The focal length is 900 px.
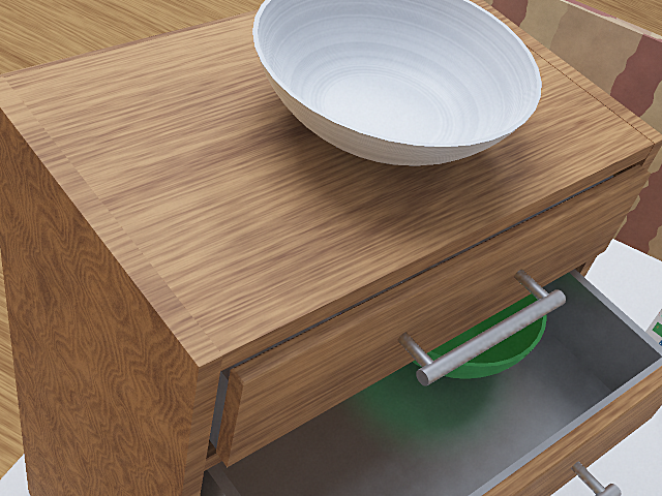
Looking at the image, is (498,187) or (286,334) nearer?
(286,334)

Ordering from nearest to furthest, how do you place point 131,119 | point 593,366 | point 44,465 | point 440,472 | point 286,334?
1. point 286,334
2. point 131,119
3. point 440,472
4. point 593,366
5. point 44,465

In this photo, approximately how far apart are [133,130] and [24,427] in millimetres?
401

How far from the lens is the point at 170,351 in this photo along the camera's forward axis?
0.468m

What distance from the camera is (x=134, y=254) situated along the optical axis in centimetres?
48.7

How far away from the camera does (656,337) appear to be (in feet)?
3.972

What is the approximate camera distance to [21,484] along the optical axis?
3.084 feet

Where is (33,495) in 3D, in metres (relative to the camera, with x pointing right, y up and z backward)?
(-0.305, -0.254, -0.919)

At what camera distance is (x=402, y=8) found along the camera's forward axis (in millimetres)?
647

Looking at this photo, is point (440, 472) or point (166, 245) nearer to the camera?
point (166, 245)

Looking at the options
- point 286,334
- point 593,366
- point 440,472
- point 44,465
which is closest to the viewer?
point 286,334

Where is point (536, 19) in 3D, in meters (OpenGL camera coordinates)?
(0.347, 0.387, -1.514)

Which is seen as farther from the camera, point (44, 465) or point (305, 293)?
point (44, 465)

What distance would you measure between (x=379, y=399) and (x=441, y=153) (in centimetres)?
24.9

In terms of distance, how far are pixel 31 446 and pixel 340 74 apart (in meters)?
0.471

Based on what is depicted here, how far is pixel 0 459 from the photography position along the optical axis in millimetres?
1891

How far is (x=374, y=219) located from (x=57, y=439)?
0.370 meters

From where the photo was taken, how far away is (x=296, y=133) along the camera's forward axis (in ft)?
1.918

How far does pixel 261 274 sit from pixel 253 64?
0.196 metres

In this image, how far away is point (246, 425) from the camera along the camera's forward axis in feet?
1.638

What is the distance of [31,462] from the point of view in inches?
34.09

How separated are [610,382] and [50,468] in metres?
0.498

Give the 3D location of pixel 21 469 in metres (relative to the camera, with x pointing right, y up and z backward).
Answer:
(-0.329, -0.236, -0.951)
